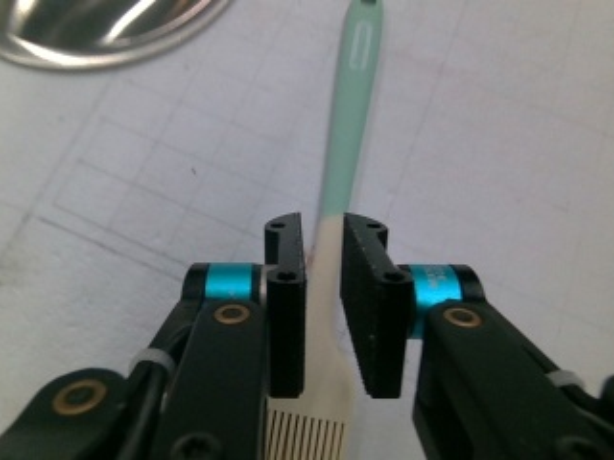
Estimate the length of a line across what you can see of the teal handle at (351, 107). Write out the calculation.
Actual span ≈ 1.4 cm
Opposite edges: (333, 105), (367, 110)
Apparent span = √((367 − 333)² + (110 − 105)²) = 34 px
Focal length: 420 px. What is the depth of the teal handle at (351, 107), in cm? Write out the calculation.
Depth = focal length × actual span / apparent span = 420 × 1.4 / 34 = 17.3 cm
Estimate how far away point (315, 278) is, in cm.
14.8
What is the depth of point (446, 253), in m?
0.156
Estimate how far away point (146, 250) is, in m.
0.154
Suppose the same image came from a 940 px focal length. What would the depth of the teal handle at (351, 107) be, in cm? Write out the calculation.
Depth = focal length × actual span / apparent span = 940 × 1.4 / 34 = 38.7 cm
